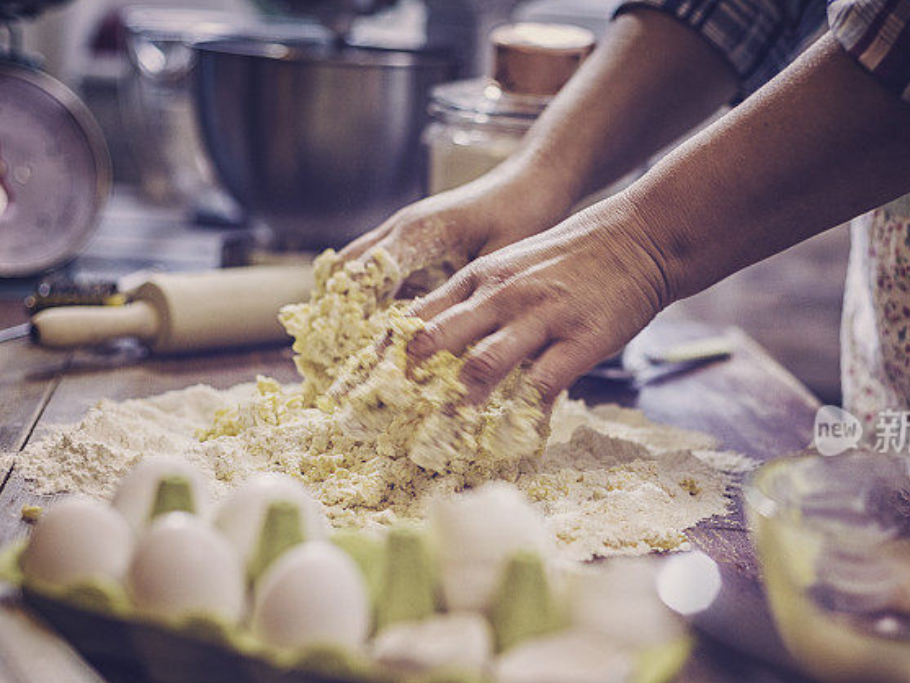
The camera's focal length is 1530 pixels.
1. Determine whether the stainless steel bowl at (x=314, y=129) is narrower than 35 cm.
yes
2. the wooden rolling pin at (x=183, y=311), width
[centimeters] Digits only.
5.4
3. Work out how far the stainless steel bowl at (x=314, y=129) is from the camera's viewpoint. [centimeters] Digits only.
129.6
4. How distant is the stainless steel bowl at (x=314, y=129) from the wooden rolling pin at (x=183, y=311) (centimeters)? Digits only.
28.3
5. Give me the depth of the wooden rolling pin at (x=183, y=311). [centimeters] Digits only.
107.8
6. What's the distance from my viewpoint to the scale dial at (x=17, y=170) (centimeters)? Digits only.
119.9
